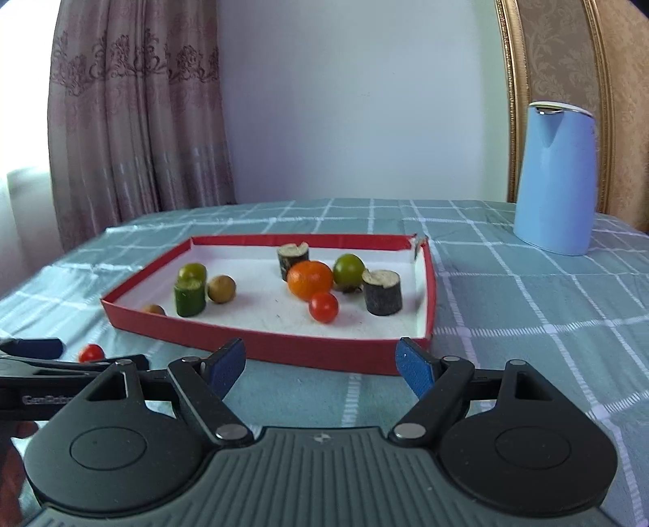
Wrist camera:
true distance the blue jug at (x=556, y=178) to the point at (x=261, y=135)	121.8 centimetres
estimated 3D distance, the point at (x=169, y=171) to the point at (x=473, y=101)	117.9 centimetres
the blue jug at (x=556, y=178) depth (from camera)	33.8 centimetres
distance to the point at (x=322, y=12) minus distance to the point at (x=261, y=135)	-35.6 centimetres
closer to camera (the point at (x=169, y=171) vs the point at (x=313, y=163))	The point at (x=169, y=171)
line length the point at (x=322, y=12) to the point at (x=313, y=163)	68.9 centimetres
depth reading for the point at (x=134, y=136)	87.7 centimetres
